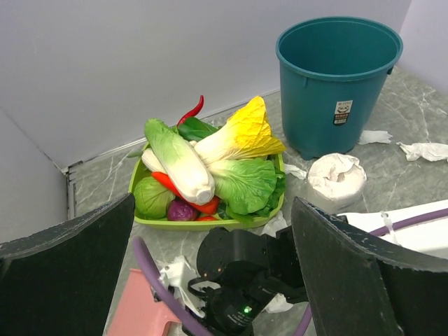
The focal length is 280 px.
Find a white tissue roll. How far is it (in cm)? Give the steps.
Location: (337, 178)
Edges: (308, 173), (361, 192)
Apparent size = √((361 − 308)² + (192 − 173)²) = 56 px
True size ≈ 10.6 cm
Distance = focal length × true size / apparent size = 280 × 10.6 / 56 = 53.0 cm
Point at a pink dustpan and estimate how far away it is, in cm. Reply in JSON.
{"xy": [141, 316], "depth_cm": 53.7}
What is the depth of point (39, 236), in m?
0.09
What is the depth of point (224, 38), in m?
0.74
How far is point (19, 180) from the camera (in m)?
0.60
